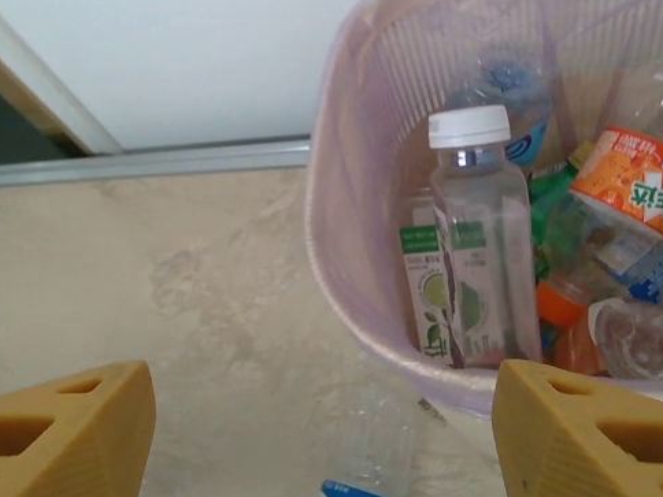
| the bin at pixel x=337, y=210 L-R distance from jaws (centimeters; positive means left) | -0.6 |
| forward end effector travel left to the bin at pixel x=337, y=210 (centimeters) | 15.1 |
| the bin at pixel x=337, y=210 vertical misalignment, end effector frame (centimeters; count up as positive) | -4.8 |
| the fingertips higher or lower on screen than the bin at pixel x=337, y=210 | lower |
